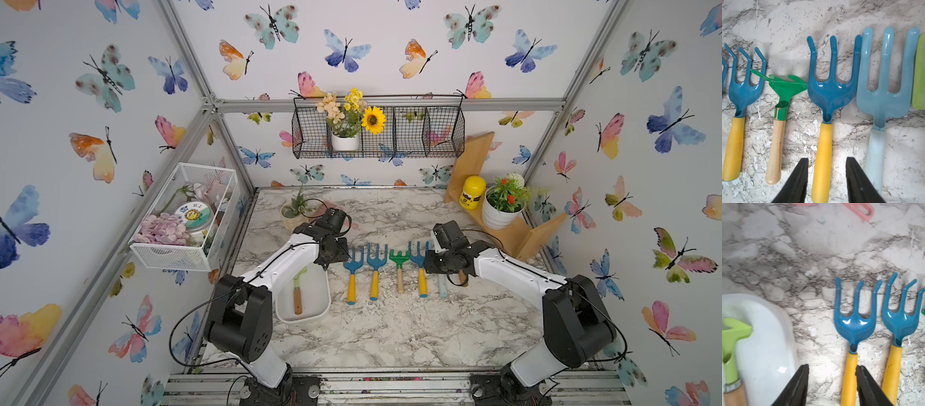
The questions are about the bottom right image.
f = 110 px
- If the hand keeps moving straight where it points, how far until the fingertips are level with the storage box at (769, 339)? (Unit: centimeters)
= 7.7
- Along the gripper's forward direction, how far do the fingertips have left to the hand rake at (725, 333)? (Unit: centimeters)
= 6.9
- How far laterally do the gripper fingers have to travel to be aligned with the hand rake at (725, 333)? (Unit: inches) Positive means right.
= -6.1
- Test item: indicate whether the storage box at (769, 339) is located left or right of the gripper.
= left
